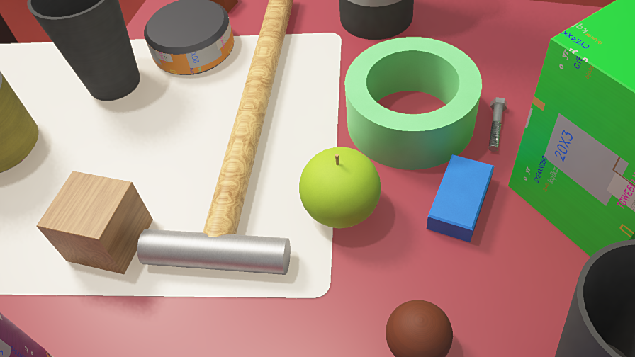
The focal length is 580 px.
farther from viewpoint the bolt at 496,122 vs the cube at 96,222 - The bolt
the spot at 489,162 depth from viewpoint - 482 millimetres
distance between the cube at 96,222 and the bolt at 496,122 - 329 millimetres
depth at the block at 460,197 - 439 millimetres
